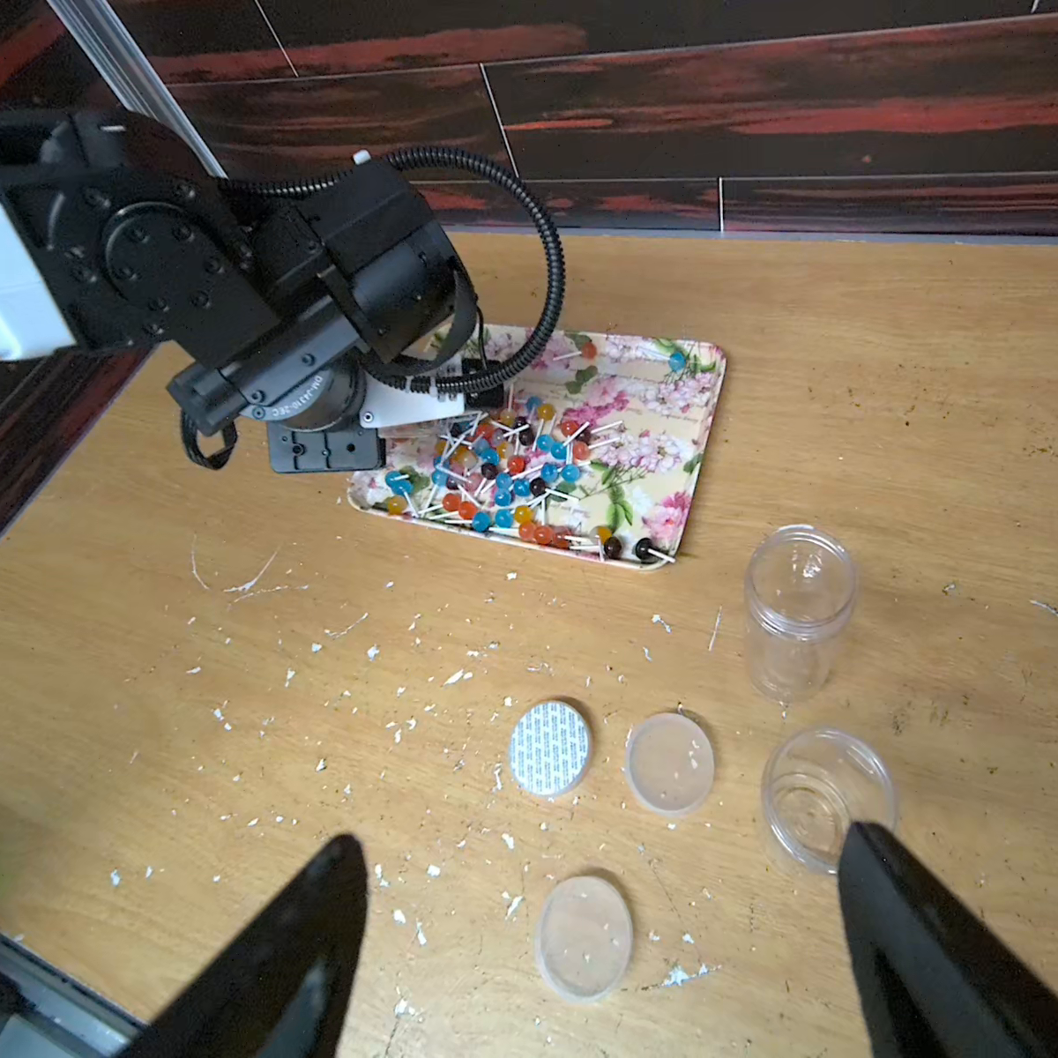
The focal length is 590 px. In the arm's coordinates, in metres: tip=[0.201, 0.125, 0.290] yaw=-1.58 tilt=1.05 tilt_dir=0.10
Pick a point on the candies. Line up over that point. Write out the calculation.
Candies: pixel (515, 468)
Where the gripper would land: (694, 915)
Offset right in the picture ≈ -0.122 m
Offset up in the picture ≈ 0.299 m
Picture right, in the arm's axes = (cos(yaw), sin(yaw)) = (cos(-1.58), sin(-1.58)) = (-0.009, -1.000)
Picture up, in the arm's axes = (-sin(yaw), cos(yaw)) = (1.000, -0.009)
Move = offset right · picture right + offset up · picture up = -0.122 · (-0.009, -1.000) + 0.299 · (1.000, -0.009) = (0.300, 0.119) m
Goal = tip + move = (0.201, 0.125) + (0.300, 0.119) = (0.501, 0.244) m
Distance to move = √(0.300² + 0.119²) = 0.323 m
Lined up before moving (within 0.02 m)? 0.323 ≥ 0.02, so no
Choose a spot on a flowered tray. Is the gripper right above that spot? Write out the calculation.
Flowered tray: pixel (689, 405)
Where the gripper would land: (694, 915)
Offset right in the picture ≈ 0.027 m
Offset up in the picture ≈ 0.341 m
Picture right, in the arm's axes = (cos(yaw), sin(yaw)) = (cos(-1.58), sin(-1.58)) = (-0.009, -1.000)
Picture up, in the arm's axes = (-sin(yaw), cos(yaw)) = (1.000, -0.009)
Move = offset right · picture right + offset up · picture up = 0.027 · (-0.009, -1.000) + 0.341 · (1.000, -0.009) = (0.341, -0.030) m
Goal = tip + move = (0.201, 0.125) + (0.341, -0.030) = (0.542, 0.095) m
Distance to move = √(0.341² + (-0.030)²) = 0.342 m
Lined up (within 0.02 m)? 0.342 ≥ 0.02, so no
